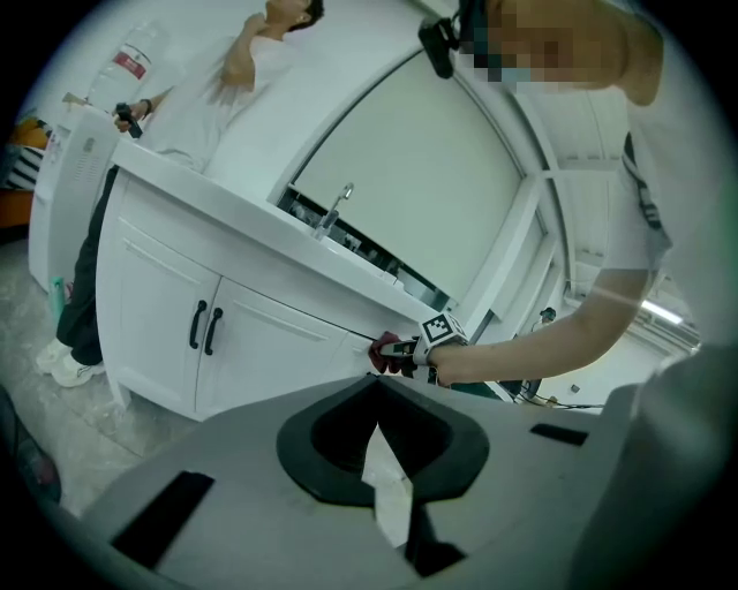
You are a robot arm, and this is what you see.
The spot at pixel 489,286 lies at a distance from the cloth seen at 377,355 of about 1335 millimeters.
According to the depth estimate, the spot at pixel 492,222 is 1296 millimeters from the camera.
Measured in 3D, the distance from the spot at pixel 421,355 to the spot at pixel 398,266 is 576 millimeters.
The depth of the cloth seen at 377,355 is 423 millimeters.
